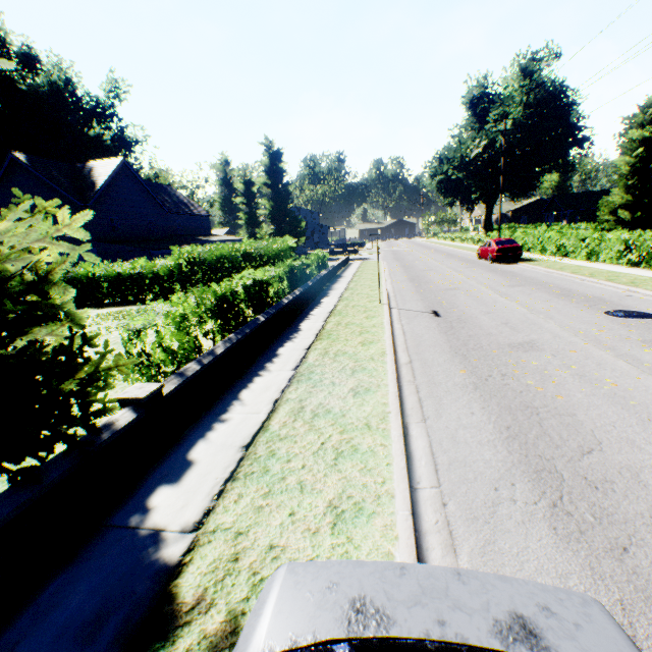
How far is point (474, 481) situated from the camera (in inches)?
147

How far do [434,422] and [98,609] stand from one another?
426 centimetres

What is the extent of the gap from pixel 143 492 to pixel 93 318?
48.5 ft

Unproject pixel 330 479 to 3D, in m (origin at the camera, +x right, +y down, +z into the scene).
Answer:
(0.05, 1.79, 3.80)

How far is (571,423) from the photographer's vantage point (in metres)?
4.62

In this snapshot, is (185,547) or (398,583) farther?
(185,547)

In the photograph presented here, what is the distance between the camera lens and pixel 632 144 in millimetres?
30312

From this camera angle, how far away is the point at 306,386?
20.5ft

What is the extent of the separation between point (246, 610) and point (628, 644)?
2.37 metres

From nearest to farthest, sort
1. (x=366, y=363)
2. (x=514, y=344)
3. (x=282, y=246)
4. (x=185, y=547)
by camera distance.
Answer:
(x=185, y=547) < (x=366, y=363) < (x=514, y=344) < (x=282, y=246)

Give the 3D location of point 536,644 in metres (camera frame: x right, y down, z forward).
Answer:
(0.84, 1.27, 1.30)

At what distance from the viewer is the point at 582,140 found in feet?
161

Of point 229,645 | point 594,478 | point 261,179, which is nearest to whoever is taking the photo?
point 229,645

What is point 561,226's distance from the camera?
1387 inches

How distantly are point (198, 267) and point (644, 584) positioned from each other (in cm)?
1921

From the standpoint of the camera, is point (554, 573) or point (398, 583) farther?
point (554, 573)

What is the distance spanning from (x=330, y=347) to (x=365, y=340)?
3.24 ft

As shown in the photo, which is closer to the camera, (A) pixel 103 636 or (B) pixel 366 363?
(A) pixel 103 636

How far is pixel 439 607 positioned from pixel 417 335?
7916 millimetres

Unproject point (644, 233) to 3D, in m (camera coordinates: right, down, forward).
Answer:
(15.78, -4.57, 16.16)

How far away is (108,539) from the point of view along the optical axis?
3.26 metres

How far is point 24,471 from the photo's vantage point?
3.01m

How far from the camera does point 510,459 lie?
4.02 metres
